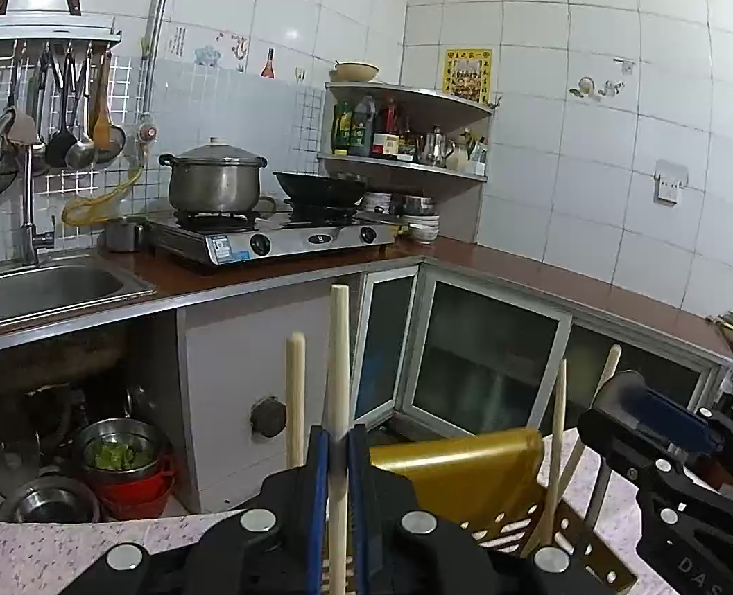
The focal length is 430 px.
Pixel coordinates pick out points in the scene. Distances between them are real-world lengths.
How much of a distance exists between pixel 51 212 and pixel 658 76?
2.188 meters

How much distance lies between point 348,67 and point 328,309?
1.059m

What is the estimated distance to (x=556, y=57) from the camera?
5.024 ft

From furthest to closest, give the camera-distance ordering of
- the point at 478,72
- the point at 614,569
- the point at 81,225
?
the point at 478,72, the point at 81,225, the point at 614,569

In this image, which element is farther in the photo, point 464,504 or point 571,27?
point 571,27

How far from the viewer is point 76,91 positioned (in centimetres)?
84.7

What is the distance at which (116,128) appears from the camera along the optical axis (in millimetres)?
1000

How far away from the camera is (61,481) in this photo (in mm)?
801

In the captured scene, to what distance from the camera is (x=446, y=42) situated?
5.994ft

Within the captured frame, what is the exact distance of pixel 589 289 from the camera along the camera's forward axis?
137.5 centimetres

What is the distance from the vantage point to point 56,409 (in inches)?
33.51

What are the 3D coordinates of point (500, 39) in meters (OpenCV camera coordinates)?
(0.634, -1.205, 1.663)

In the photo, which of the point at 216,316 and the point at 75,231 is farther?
the point at 75,231

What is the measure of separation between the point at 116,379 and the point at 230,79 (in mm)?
1061

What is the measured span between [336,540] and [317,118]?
179.6 cm

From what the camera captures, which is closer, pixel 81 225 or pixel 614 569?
pixel 614 569

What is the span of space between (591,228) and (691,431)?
1.690 metres

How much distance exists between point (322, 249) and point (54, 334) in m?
0.736

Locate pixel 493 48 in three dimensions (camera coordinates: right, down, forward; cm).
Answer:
(60.3, -116.5, 169.5)

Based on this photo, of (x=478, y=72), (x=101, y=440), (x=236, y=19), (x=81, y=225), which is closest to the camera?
(x=101, y=440)

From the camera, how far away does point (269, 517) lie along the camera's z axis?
75mm

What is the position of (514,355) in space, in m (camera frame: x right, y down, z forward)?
(0.489, 0.184, 1.347)

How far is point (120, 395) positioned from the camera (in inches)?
41.27
